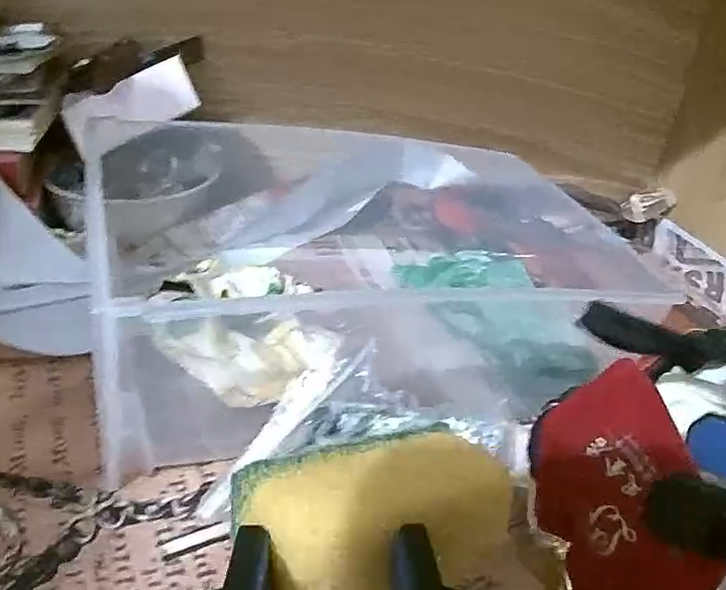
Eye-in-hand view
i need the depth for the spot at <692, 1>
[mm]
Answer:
445 mm or so.
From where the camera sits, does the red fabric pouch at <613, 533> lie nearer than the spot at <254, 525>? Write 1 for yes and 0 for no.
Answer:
0
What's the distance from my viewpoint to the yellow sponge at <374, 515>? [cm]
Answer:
It's 11.2 cm away.
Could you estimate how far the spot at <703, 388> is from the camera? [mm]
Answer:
Looks like 182 mm.
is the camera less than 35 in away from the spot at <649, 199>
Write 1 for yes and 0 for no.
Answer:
1
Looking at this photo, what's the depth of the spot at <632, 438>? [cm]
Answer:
About 16.4 cm from the camera.
